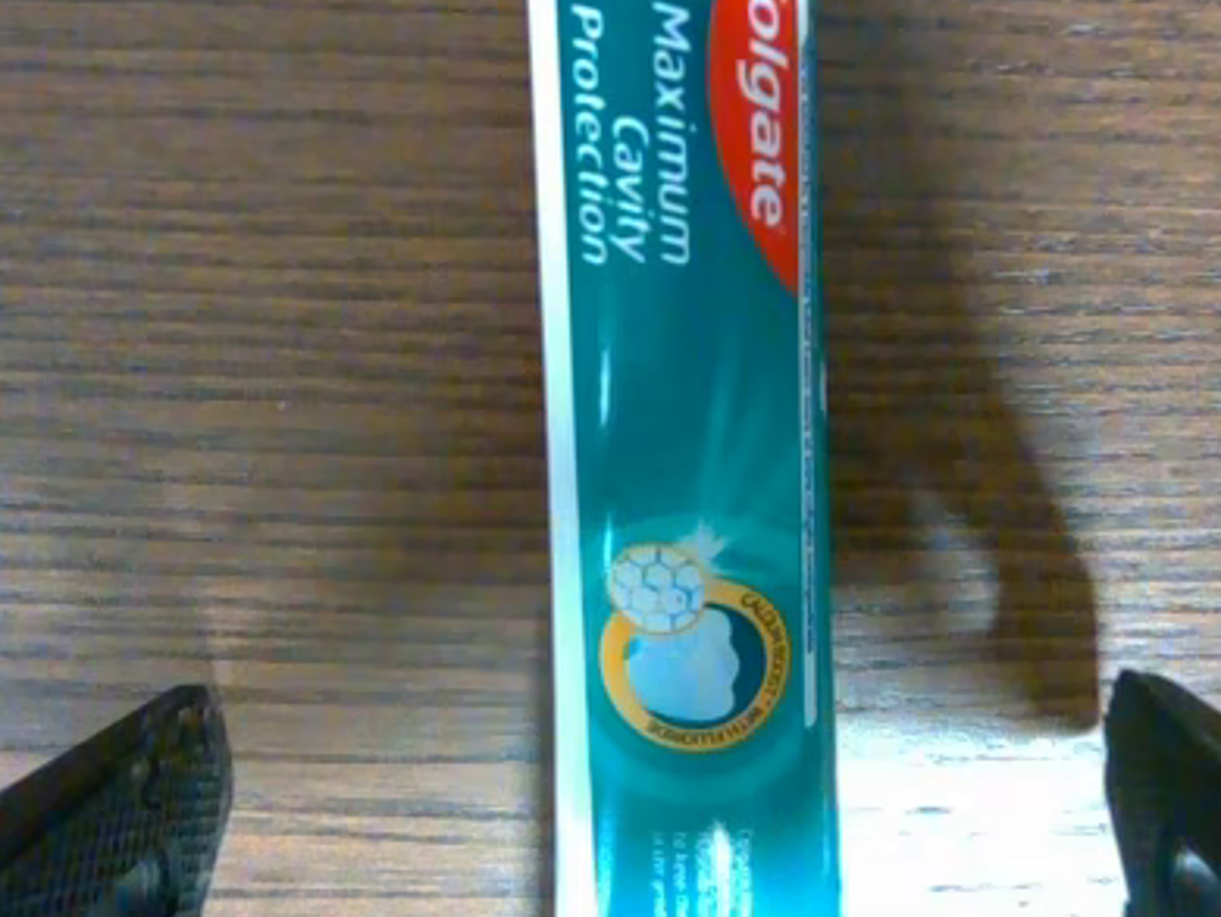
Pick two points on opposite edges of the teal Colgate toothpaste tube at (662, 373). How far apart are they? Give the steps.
Actual span ~ 2.1 cm
Edge pixels: (547, 376), (823, 369)
Span in the image = sqrt((823 - 547)**2 + (376 - 369)**2) = 276 px
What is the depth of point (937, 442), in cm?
9.7
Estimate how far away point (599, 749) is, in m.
0.081
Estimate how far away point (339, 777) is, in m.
0.099
